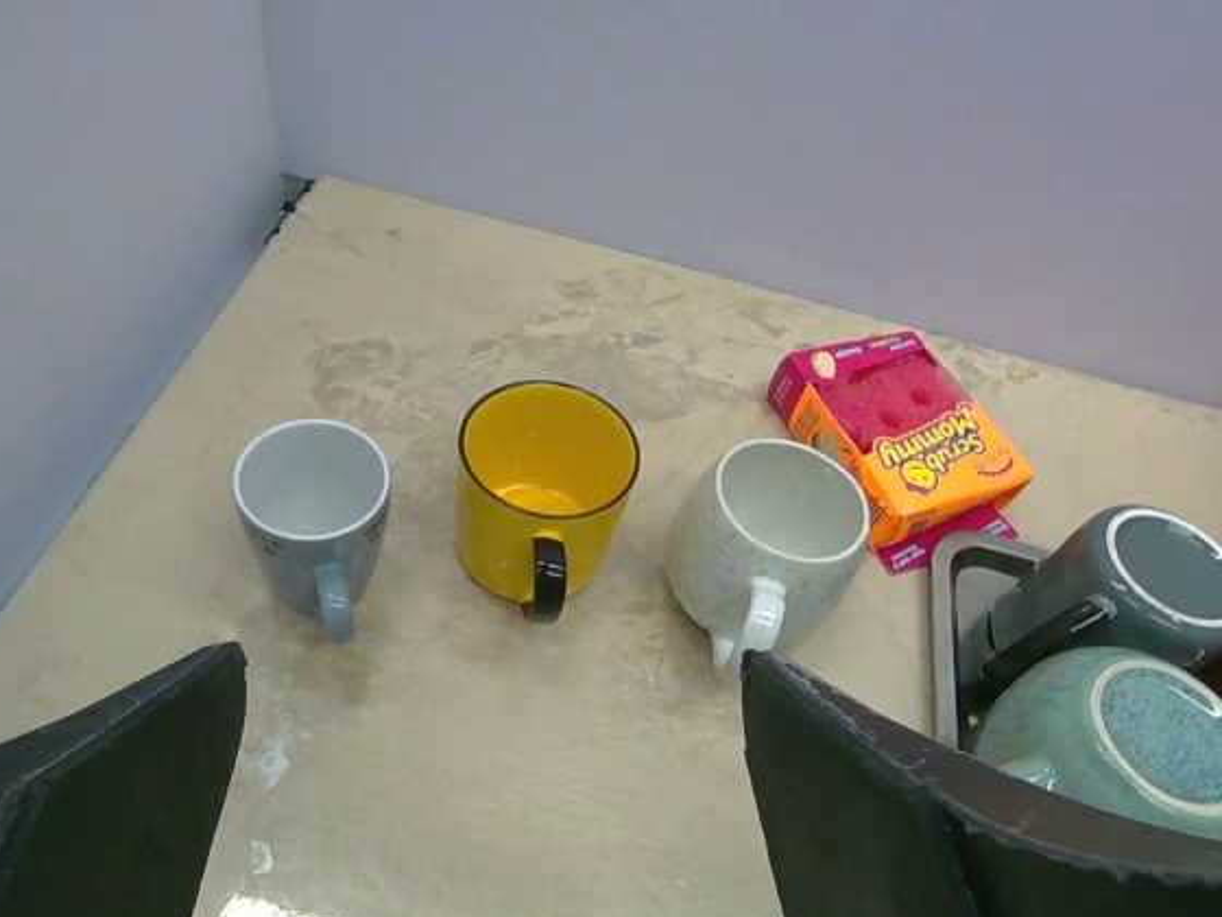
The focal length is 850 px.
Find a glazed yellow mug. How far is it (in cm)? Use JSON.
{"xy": [550, 457], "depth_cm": 47.2}
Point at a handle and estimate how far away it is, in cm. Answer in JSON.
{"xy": [550, 555], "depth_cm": 38.3}
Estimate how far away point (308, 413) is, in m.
0.517
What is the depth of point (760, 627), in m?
0.377
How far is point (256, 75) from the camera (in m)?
0.597
